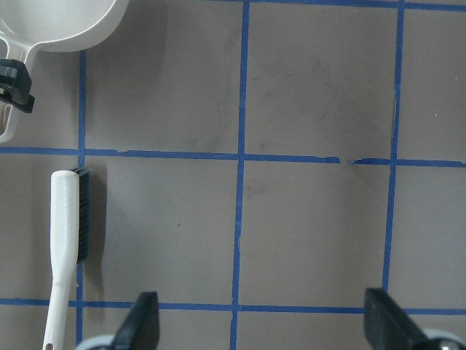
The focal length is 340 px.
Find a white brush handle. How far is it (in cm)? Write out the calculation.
Position in the image: (63, 181)
Opposite edges: (51, 260), (75, 261)
Apparent size = √((75 - 51)² + (261 - 260)²) = 24 px
Physical size ≈ 3.3 cm
Distance = focal length · physical size / apparent size = 340 · 3.3 / 24 = 46.8 cm
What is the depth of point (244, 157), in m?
0.515
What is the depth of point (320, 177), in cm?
51.9
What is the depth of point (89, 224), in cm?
51.8
